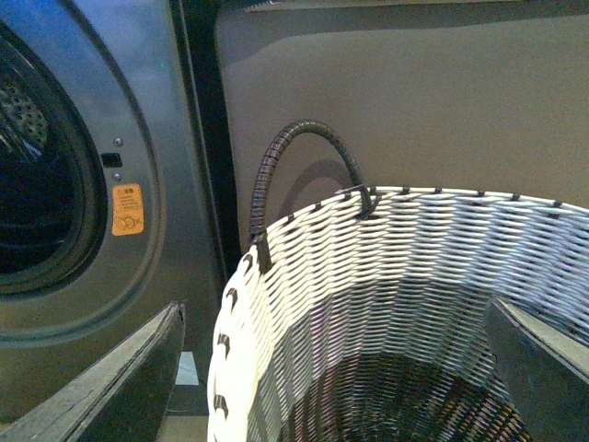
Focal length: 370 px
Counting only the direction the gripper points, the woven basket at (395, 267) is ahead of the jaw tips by 0.254 m.
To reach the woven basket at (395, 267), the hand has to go right.
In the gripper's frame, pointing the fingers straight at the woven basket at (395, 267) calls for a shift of 0.103 m to the right and 0.175 m down.
